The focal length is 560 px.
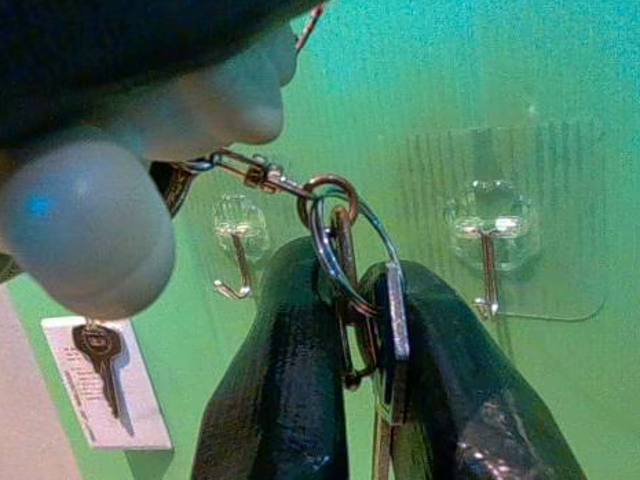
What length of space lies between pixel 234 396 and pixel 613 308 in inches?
4.72

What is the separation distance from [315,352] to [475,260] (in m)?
0.11

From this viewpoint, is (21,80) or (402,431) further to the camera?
(402,431)

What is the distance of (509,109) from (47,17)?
0.419 feet

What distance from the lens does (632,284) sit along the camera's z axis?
143mm

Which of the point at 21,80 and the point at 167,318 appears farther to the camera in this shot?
the point at 167,318

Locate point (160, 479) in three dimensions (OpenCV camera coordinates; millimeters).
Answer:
(-85, 127, 295)

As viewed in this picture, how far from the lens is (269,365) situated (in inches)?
2.52

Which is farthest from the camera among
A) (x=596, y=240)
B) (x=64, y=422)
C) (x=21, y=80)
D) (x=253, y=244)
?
(x=64, y=422)

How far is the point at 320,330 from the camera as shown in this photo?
2.72 inches

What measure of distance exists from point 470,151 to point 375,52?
37mm

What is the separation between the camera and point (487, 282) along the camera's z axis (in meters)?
0.16

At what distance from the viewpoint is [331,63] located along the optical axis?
15.9 cm

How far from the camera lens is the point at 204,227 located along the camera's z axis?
209 mm

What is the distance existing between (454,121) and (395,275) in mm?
82

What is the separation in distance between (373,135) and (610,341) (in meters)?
0.09

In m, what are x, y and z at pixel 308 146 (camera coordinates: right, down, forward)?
(-0.004, -0.029, 0.174)

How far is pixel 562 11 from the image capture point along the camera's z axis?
0.419ft

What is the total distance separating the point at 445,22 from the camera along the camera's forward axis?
140 mm

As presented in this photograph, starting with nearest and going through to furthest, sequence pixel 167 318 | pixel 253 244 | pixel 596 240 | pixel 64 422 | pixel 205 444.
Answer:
pixel 205 444 → pixel 596 240 → pixel 253 244 → pixel 167 318 → pixel 64 422

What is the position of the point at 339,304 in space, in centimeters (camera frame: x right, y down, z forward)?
(0.3, 0.9, 8.0)

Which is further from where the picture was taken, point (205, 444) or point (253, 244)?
point (253, 244)

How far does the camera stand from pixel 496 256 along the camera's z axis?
15.8 cm
